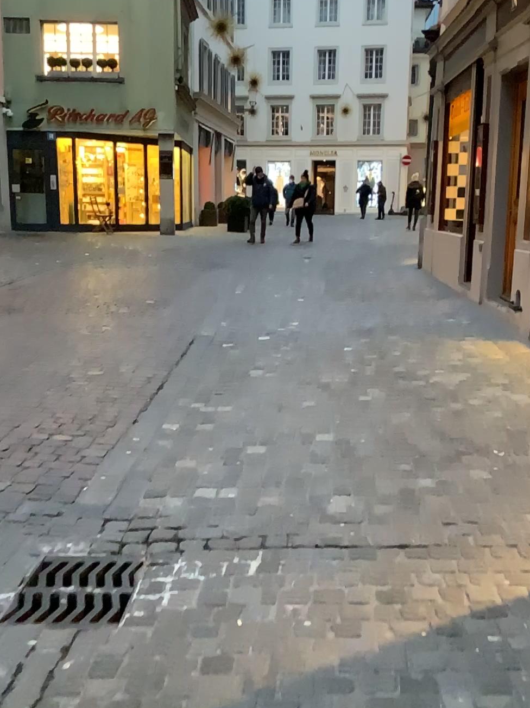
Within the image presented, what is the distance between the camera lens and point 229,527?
130 inches

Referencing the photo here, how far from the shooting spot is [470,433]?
4.39 m

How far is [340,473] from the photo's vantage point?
3853mm

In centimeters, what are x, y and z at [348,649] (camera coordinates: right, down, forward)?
(23, 81, 238)

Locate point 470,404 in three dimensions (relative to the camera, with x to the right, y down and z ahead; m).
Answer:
(1.18, 0.29, 4.92)

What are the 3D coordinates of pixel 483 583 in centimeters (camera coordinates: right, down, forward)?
(70, 74, 275)

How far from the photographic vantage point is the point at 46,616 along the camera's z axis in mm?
2603

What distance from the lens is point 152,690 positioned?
2.20 meters

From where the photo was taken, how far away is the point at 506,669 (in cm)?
225

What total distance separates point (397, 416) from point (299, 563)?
1.90 m

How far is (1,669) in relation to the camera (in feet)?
7.57

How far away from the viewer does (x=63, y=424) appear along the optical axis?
4564 millimetres

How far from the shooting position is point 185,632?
8.17 feet
